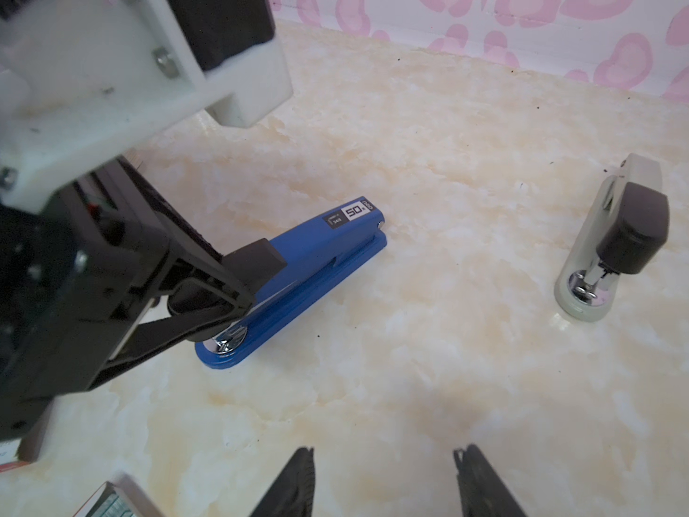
[request] How far does the TCP still need to travel forward to reach the level of the blue stapler at x=313, y=259?
A: 12.6 cm
B: 6.0 cm
[reply] A: 12.6 cm
[request] Do we move right or left to line up with the blue stapler at x=313, y=259?
A: right
B: left
[reply] B: left
[request] From the gripper's perspective, how far above or below its aim is the blue stapler at x=313, y=259?
[reply] 0.9 cm up
